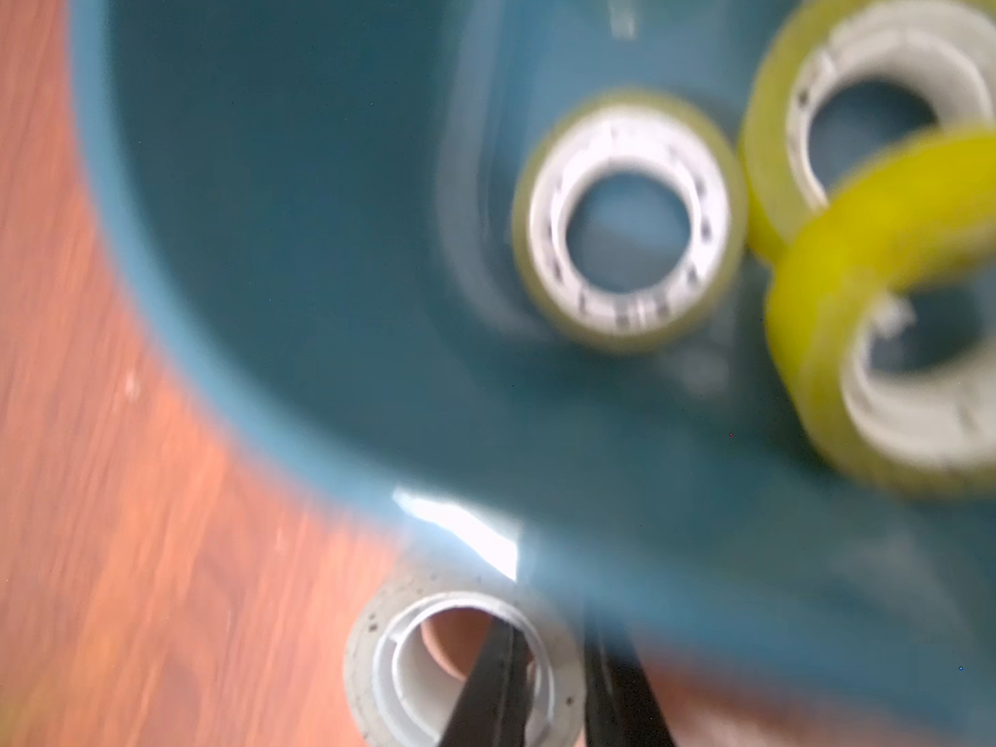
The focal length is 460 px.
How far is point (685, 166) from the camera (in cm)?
8.5
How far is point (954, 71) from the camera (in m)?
0.077
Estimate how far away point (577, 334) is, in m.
0.088
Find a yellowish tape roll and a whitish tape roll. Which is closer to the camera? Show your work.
Yellowish tape roll: pixel (851, 264), depth ~ 6.3 cm
Whitish tape roll: pixel (636, 130), depth ~ 8.5 cm
Depths: 6.3 < 8.5
Answer: yellowish tape roll
